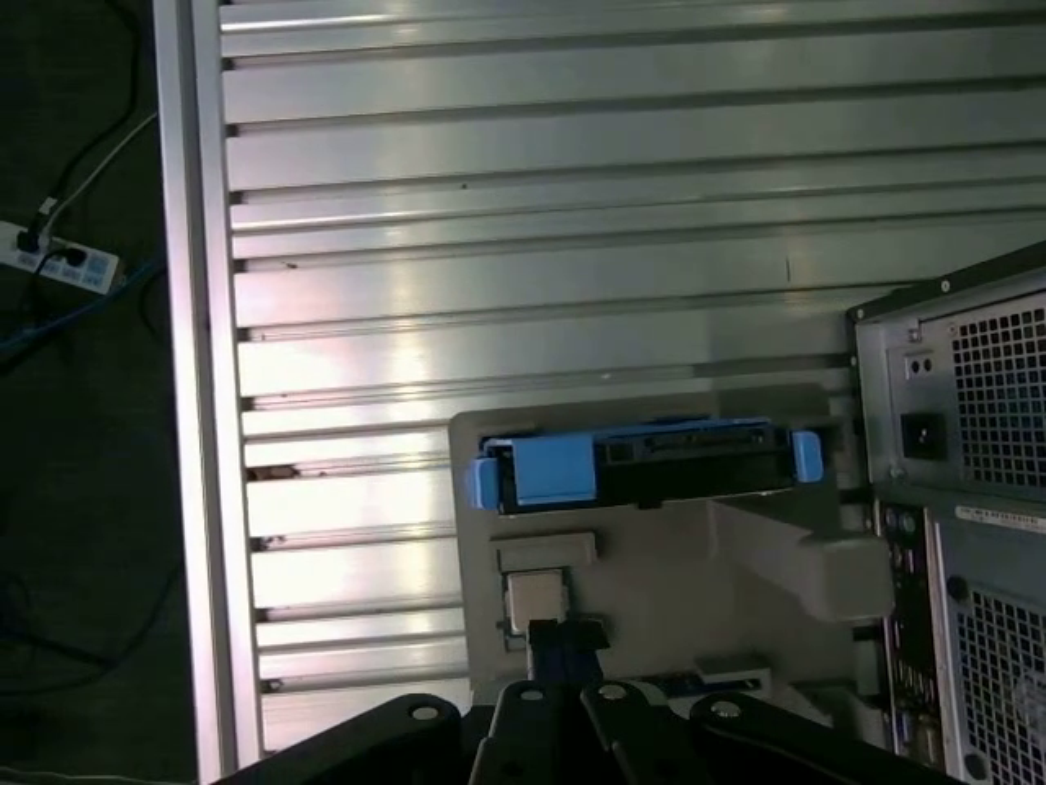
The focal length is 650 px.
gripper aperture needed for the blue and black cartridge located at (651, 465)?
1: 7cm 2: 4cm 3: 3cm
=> 3
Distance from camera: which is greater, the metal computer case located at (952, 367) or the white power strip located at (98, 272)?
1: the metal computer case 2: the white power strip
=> 2
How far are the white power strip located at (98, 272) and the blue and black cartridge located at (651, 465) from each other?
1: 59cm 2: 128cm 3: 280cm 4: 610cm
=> 2
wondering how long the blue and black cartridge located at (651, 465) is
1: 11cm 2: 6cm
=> 1
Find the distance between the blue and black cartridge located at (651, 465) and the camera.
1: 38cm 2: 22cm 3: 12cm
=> 2
